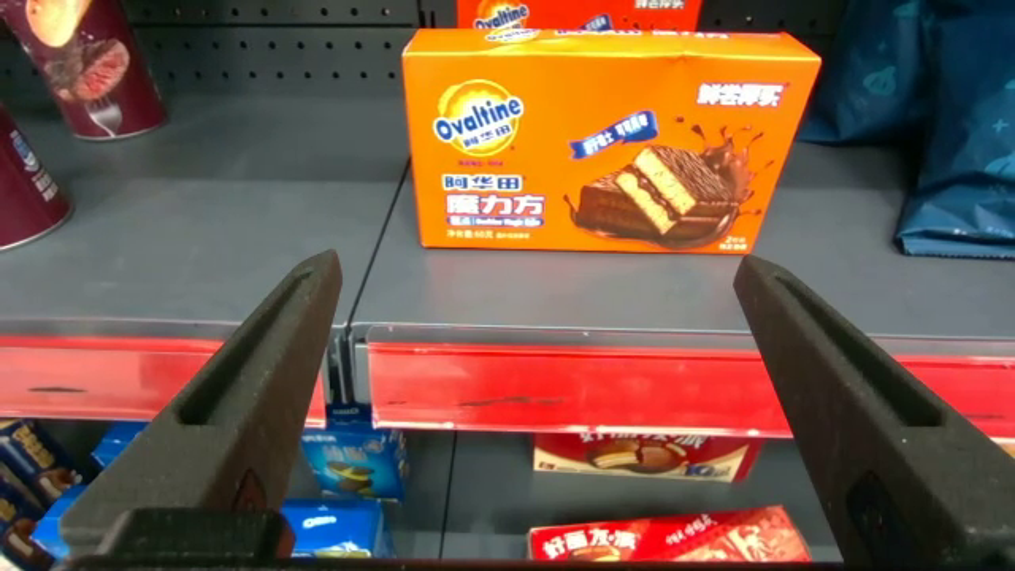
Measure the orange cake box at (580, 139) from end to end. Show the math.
Real size ≈ 17.5 cm
Edges: (410, 136), (790, 143)
Size in the image = √((790 - 410)² + (143 - 136)²) = 380 px
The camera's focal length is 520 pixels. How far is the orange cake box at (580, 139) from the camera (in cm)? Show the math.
Depth = focal length · real size / size in the image = 520 · 17.5 / 380 = 23.9 cm
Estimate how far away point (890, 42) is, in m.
0.333
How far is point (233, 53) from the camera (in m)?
0.455
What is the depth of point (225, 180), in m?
0.345
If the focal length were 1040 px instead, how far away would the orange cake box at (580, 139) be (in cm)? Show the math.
Depth = focal length · real size / size in the image = 1040 · 17.5 / 380 = 47.9 cm
